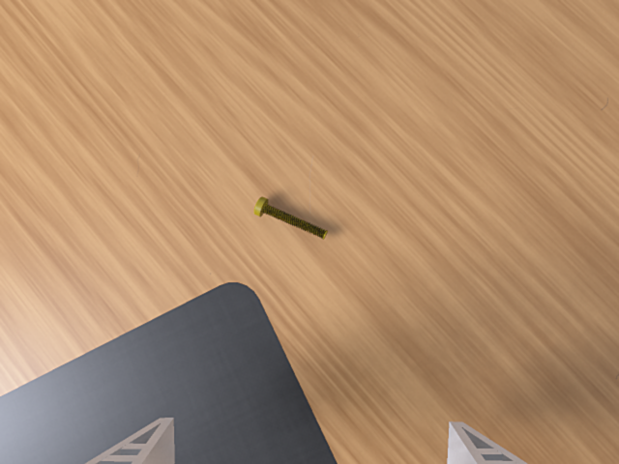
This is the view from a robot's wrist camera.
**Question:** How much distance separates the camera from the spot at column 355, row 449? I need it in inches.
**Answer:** The spot at column 355, row 449 sits about 7 in away.

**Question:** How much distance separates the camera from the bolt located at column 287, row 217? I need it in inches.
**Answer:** The bolt located at column 287, row 217 sits about 7 in away.

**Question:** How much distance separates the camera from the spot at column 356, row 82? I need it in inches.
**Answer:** The spot at column 356, row 82 sits about 7 in away.

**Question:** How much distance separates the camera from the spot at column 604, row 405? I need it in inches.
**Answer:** The spot at column 604, row 405 sits about 7 in away.

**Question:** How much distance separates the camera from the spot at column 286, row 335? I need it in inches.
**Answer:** The spot at column 286, row 335 sits about 7 in away.

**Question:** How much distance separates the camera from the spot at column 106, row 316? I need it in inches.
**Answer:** The spot at column 106, row 316 sits about 7 in away.

